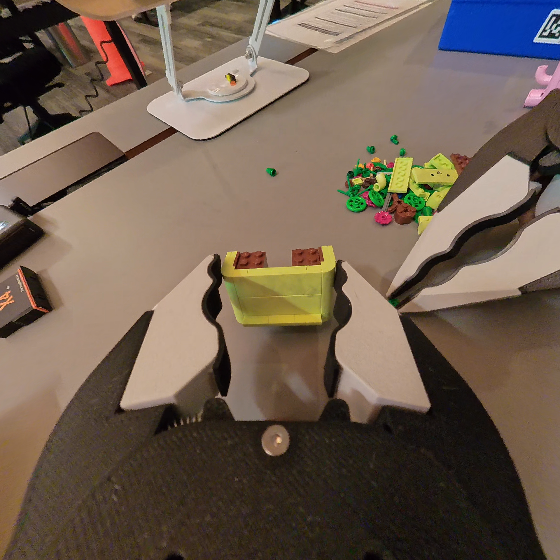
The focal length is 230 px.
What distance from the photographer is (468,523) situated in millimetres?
40

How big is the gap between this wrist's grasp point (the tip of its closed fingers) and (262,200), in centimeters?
11.8

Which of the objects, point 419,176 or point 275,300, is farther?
point 419,176

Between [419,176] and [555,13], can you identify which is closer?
[419,176]

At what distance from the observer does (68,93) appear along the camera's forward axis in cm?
221.7

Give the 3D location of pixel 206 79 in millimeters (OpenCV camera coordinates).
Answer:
(-122, -336, 393)

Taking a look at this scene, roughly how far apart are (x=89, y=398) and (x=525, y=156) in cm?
20.9

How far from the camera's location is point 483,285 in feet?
0.42

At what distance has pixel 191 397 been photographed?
0.06m

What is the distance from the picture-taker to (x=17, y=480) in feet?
0.48

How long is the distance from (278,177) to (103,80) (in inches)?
125.60

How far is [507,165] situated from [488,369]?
4.78 inches

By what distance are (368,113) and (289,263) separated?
24.9 centimetres

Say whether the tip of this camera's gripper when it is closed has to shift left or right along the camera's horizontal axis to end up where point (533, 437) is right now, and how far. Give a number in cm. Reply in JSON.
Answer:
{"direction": "right", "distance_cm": 14.2}

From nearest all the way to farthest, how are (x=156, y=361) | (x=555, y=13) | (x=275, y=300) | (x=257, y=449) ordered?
(x=257, y=449) → (x=156, y=361) → (x=275, y=300) → (x=555, y=13)

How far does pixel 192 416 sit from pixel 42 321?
0.726 ft

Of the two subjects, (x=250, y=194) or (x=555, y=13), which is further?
(x=555, y=13)

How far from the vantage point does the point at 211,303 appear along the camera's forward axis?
0.10 m

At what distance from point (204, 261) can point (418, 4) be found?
72.0cm

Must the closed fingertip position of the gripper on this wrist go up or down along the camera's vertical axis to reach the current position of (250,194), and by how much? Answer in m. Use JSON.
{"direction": "up", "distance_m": 0.078}

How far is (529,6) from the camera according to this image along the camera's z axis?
0.971ft

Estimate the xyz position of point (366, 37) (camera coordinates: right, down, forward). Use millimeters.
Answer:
(156, -436, 423)

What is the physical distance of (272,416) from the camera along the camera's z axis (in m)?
0.15

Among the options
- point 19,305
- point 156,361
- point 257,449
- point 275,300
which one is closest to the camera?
point 257,449

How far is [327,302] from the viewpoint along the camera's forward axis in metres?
0.14

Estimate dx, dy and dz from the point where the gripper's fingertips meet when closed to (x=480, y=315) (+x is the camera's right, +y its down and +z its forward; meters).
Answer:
(0.143, 0.040, 0.015)

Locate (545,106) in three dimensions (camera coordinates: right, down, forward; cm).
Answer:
(13.4, -8.7, 11.8)
